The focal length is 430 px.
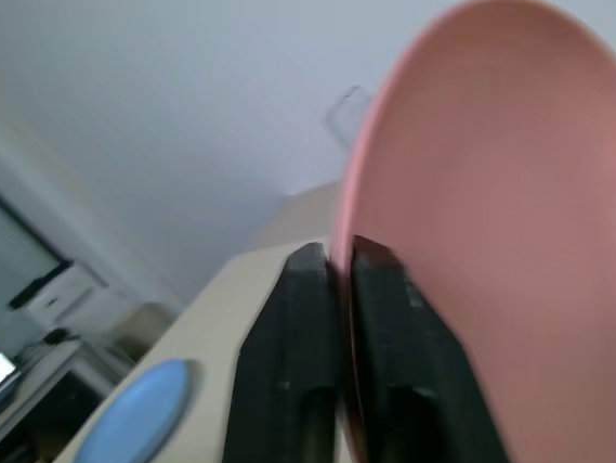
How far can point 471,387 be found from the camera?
62mm

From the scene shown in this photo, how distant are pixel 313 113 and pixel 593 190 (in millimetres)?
677

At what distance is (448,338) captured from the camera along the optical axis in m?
0.066

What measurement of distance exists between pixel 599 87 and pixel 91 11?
101.0cm

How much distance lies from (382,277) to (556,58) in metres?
0.130

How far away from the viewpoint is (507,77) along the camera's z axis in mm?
144

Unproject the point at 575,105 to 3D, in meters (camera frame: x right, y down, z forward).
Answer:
(0.102, -0.048, 0.164)

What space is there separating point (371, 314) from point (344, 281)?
14 mm

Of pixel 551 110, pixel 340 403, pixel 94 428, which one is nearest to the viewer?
pixel 340 403

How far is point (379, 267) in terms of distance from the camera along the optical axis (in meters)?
0.077

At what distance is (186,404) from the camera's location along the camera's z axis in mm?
539

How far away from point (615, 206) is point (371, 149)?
13.6 cm

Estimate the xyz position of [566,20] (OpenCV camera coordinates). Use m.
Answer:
(0.087, -0.071, 0.144)

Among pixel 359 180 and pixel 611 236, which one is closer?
pixel 359 180

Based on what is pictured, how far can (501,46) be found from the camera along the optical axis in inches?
5.39

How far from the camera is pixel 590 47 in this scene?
15.5cm

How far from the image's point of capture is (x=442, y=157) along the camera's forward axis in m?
0.123

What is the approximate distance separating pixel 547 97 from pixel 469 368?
0.439 feet

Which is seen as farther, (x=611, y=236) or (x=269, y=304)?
(x=611, y=236)

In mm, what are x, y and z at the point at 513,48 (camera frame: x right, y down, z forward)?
(68, -61, 141)

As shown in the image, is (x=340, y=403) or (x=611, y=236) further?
(x=611, y=236)

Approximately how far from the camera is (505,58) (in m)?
0.141

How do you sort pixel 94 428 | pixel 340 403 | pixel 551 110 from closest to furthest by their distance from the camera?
1. pixel 340 403
2. pixel 551 110
3. pixel 94 428
